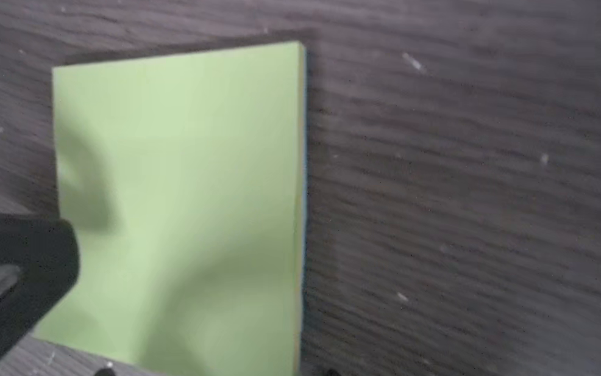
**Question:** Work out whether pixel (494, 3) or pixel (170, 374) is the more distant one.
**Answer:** pixel (170, 374)

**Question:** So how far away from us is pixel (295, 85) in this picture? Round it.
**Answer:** 9 cm

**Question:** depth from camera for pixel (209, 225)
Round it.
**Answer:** 10 cm

